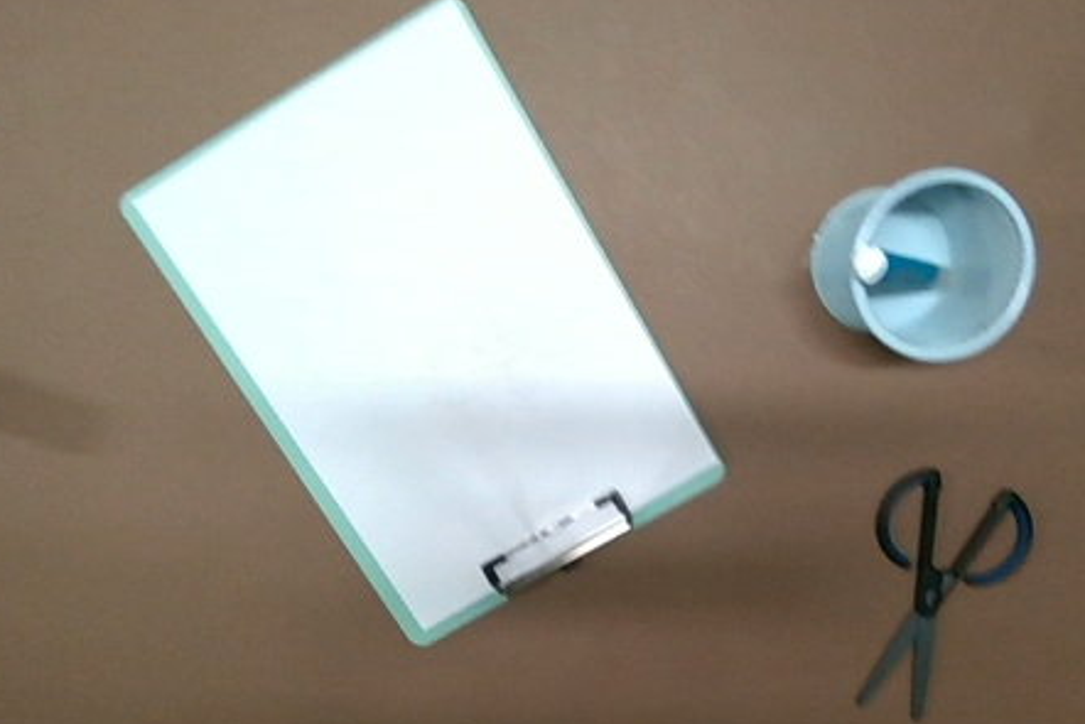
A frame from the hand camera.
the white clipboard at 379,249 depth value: 53.7 centimetres
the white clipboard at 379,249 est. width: 21.9 centimetres
